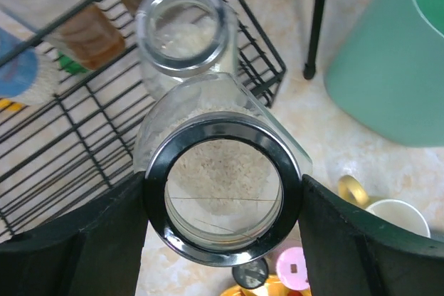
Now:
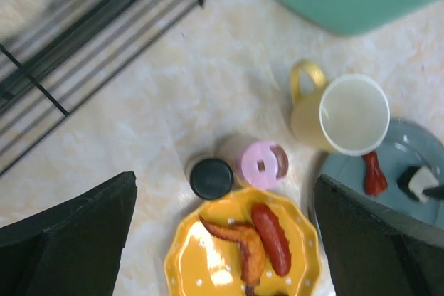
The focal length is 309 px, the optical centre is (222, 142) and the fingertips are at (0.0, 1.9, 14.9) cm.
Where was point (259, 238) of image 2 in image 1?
out of view
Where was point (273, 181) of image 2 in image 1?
[303, 282]
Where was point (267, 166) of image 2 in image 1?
[299, 270]
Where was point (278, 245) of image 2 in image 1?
out of view
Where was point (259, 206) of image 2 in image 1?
[294, 294]
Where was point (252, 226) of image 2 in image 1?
out of view
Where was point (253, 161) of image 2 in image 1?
[287, 263]
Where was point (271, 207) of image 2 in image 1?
out of view
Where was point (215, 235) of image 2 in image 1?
out of view
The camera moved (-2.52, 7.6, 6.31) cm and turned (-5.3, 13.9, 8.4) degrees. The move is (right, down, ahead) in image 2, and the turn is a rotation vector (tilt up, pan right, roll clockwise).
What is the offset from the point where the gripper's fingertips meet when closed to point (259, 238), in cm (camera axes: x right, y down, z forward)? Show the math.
In image 1: out of view, so can't triangulate
Depth ≈ 37.1 cm
Right of the camera = (x - centre x) × depth / focal length = (259 - 222) × 37.1 / 309 = 4.4 cm
Down from the camera = (y - centre y) × depth / focal length = (238 - 142) × 37.1 / 309 = 11.5 cm
From the fingertips = (right, down, depth) - fingertips = (4.4, 11.5, 37.1) - (0.0, 1.9, 14.9) = (4.4, 9.6, 22.2) cm
Between the fingers? no
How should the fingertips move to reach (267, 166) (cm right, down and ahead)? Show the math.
In image 1: (299, 270)
Lens distortion: small
Corrected for the turn = (299, 270) rotated by (5.3, -13.9, -8.4) degrees = (236, 227)
Shift in y = 227 - 166 = 61 px
Pixels from centre = 227 - 142 = 85 px
Depth = (focal length × move down - pixels from centre × move ahead) / shift = (309 × 7.6 - 85 × 6.31) / 61 = (2348.4 - 536.35) / 61 = 1812.05 / 61 = 29.7 cm
Right of the camera = (x - centre x) × depth / focal length = (267 - 222) × 29.7 / 309 = 4.3 cm
Down from the camera = (y - centre y) × depth / focal length = (166 - 142) × 29.7 / 309 = 2.3 cm
From the fingertips = (right, down, depth) - fingertips = (4.3, 2.3, 29.7) - (0.0, 1.9, 14.9) = (4.3, 0.4, 14.8) cm
Between the fingers? no
